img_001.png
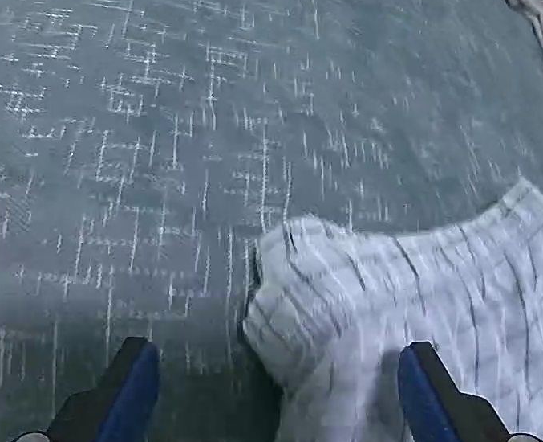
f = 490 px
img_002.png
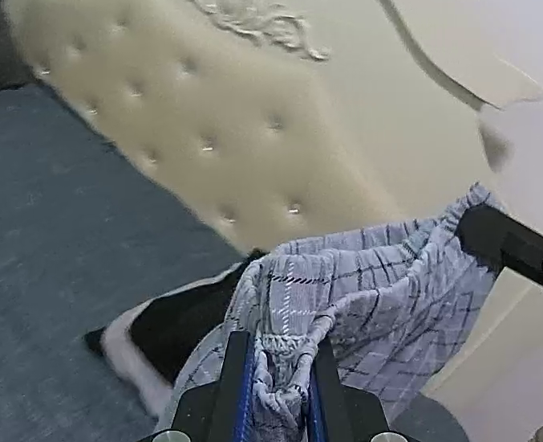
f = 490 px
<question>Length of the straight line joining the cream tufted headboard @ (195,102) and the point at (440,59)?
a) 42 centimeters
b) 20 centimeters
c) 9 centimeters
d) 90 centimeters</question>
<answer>a</answer>
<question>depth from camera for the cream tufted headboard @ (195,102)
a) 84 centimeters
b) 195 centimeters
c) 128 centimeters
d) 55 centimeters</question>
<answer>a</answer>
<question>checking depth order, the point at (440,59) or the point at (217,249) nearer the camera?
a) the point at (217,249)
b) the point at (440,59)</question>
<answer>b</answer>
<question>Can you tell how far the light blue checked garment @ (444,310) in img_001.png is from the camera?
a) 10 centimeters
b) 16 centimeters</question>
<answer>b</answer>
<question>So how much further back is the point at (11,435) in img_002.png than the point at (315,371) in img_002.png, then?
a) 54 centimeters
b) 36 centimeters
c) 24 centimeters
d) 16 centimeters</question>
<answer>b</answer>
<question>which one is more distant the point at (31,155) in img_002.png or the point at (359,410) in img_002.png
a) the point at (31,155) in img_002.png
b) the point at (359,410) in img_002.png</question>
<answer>a</answer>
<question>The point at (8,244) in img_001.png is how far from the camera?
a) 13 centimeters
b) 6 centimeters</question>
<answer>a</answer>
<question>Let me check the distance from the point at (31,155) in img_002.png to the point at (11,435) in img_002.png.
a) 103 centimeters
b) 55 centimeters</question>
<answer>b</answer>
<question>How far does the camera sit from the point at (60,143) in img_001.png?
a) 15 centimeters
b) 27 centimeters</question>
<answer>a</answer>
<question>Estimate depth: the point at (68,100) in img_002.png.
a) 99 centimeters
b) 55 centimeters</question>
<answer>a</answer>
